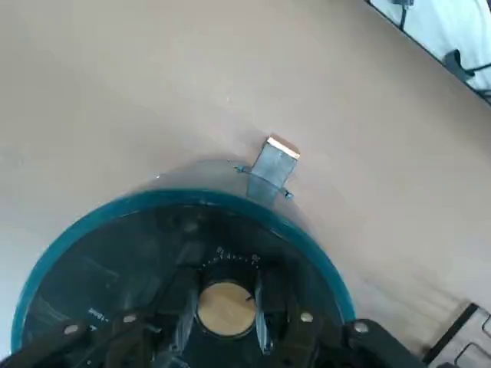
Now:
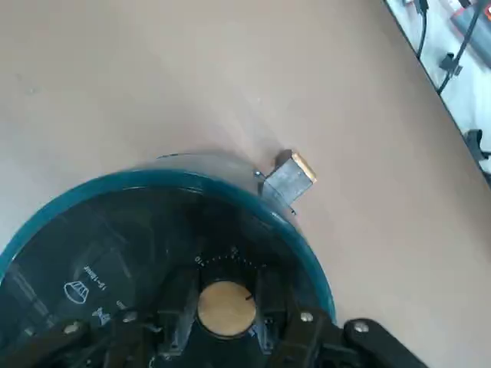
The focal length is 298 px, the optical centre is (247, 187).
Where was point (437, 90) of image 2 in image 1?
[399, 27]
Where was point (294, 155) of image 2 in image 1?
[269, 139]
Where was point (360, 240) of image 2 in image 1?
[372, 198]
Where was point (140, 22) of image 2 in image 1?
[94, 64]
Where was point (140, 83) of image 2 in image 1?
[112, 121]
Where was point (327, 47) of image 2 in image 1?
[275, 24]
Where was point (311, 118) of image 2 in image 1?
[283, 97]
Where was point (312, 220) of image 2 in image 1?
[318, 195]
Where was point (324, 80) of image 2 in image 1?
[283, 57]
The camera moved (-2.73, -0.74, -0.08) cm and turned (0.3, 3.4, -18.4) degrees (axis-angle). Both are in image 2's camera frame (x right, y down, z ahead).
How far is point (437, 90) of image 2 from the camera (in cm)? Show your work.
In image 1: (399, 27)
Lens distortion: small
With the camera's turn undone = (399, 27) rotated by (-0.3, -3.4, 18.4) degrees = (418, 85)
Parallax in x = 418 - 437 = -19 px
Pixels from centre = 418 - 247 = 171 px
Depth = (focal length * move right - pixels from centre * move ahead) / parallax = (298 * (-2.73) - 171 * (-0.08)) / (-19) = (-813.54 - (-13.68)) / (-19) = -799.86 / (-19) = 42.1 cm
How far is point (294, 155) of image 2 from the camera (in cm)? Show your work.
In image 1: (269, 139)
Lens distortion: small
With the camera's turn undone = (269, 139) rotated by (-0.3, -3.4, 18.4) degrees = (265, 147)
Parallax in x = 265 - 294 = -29 px
Pixels from centre = 265 - 247 = 18 px
Depth = (focal length * move right - pixels from centre * move ahead) / parallax = (298 * (-2.73) - 18 * (-0.08)) / (-29) = (-813.54 - (-1.44)) / (-29) = -812.1 / (-29) = 28.0 cm
